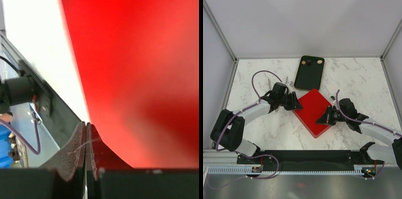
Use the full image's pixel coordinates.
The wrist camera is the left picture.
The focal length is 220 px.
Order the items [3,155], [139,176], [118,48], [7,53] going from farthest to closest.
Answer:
[3,155] → [7,53] → [118,48] → [139,176]

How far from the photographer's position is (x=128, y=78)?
5.49 inches

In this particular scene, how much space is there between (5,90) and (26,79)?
55mm

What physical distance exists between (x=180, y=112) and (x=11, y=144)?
2.901ft

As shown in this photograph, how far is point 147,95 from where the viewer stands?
0.425 ft

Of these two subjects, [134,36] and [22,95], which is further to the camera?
[22,95]

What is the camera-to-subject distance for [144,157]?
0.143 meters

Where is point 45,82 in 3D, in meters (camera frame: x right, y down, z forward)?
(-0.116, -0.037, 0.458)

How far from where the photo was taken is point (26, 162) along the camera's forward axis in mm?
770

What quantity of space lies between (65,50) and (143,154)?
0.253m

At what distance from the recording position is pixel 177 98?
11.2 centimetres

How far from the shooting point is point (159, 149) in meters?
0.131

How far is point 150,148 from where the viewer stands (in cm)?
13.7

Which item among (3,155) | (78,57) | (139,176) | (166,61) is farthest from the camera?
(3,155)

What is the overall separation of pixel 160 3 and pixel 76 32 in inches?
3.46

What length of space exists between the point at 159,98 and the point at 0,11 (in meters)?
0.706

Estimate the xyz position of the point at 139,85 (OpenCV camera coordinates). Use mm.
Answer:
(24, -8, 132)

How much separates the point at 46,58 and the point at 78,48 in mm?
261

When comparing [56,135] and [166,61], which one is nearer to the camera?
[166,61]

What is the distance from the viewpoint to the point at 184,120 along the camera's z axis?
0.368 ft

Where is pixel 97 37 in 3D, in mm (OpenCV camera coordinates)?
(-1, -45, 156)

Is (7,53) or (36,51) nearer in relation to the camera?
(36,51)

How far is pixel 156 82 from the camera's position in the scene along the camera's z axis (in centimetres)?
12.1
